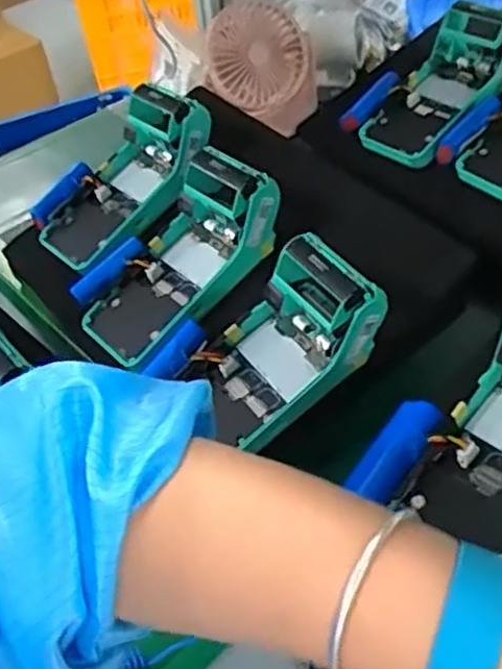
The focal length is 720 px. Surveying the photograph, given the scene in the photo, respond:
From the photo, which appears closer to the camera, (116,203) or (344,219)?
(344,219)

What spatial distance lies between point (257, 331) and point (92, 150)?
16.53 inches

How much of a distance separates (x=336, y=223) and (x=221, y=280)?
10.1cm

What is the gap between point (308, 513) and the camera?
26.8 cm

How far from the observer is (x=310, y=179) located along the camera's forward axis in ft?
1.89

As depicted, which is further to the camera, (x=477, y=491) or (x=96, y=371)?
(x=477, y=491)

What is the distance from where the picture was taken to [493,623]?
238mm

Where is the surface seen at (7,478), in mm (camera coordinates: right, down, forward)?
(-87, 52, 258)

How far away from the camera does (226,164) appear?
518 millimetres

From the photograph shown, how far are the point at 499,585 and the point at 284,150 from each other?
0.44 metres

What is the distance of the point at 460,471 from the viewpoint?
0.39 m

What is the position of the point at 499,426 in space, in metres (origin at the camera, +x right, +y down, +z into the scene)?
(0.140, 0.052, 0.405)

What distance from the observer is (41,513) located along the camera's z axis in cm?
25.3

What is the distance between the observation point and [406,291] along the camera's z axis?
19.87 inches

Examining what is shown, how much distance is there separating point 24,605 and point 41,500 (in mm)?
34

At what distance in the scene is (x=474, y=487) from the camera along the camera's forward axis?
1.265ft

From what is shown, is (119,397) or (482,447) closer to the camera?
(119,397)

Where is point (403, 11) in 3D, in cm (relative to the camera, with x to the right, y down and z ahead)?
(19.9, -42.1, 91.9)

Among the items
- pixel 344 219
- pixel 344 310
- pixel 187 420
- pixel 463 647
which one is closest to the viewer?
pixel 463 647

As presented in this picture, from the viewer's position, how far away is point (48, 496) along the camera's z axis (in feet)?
0.83

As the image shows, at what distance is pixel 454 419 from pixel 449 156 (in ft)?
1.00

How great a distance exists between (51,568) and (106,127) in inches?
25.40

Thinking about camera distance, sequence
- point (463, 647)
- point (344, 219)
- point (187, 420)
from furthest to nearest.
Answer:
1. point (344, 219)
2. point (187, 420)
3. point (463, 647)
